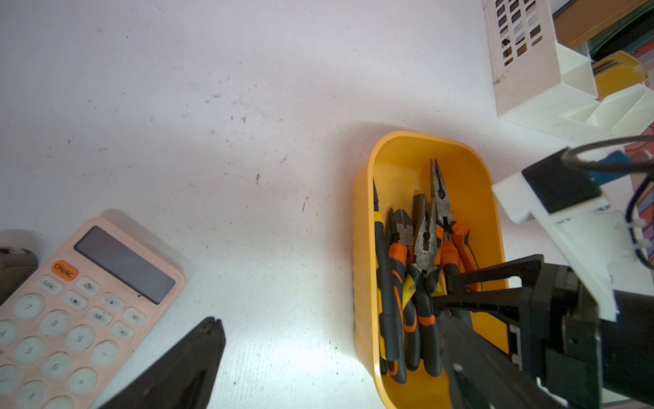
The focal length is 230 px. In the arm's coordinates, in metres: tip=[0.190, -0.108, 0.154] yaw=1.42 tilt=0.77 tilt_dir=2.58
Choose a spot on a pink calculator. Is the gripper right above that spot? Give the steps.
Pink calculator: pixel (85, 308)
Spot straight below the gripper: (275, 287)
Offset right in the picture ≈ -0.141 m
Offset up in the picture ≈ -0.007 m
Picture right, in the arm's axes = (cos(yaw), sin(yaw)) = (cos(1.42), sin(1.42)) = (0.150, 0.989)
Picture up, in the arm's axes = (-sin(yaw), cos(yaw)) = (-0.989, 0.150)
Move = offset right * picture right + offset up * picture up = -0.141 * (0.150, 0.989) + (-0.007) * (-0.989, 0.150) = (-0.014, -0.140) m
Goal = tip + move = (0.190, -0.108) + (-0.014, -0.140) = (0.176, -0.248) m
Distance to move = sqrt((-0.014)^2 + (-0.140)^2) = 0.141 m
Lined up (within 0.02 m)? 0.141 >= 0.02, so no
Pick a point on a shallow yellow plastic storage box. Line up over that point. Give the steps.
Shallow yellow plastic storage box: pixel (398, 162)
Spot straight below the gripper: (275, 287)
Offset right in the picture ≈ 0.142 m
Offset up in the picture ≈ 0.135 m
Picture right, in the arm's axes = (cos(yaw), sin(yaw)) = (cos(1.42), sin(1.42)) = (0.150, 0.989)
Picture up, in the arm's axes = (-sin(yaw), cos(yaw)) = (-0.989, 0.150)
Move = offset right * picture right + offset up * picture up = 0.142 * (0.150, 0.989) + 0.135 * (-0.989, 0.150) = (-0.112, 0.161) m
Goal = tip + move = (0.190, -0.108) + (-0.112, 0.161) = (0.078, 0.053) m
Distance to move = sqrt((-0.112)^2 + 0.161^2) = 0.196 m
Already lined up (within 0.02 m)? 0.196 >= 0.02, so no
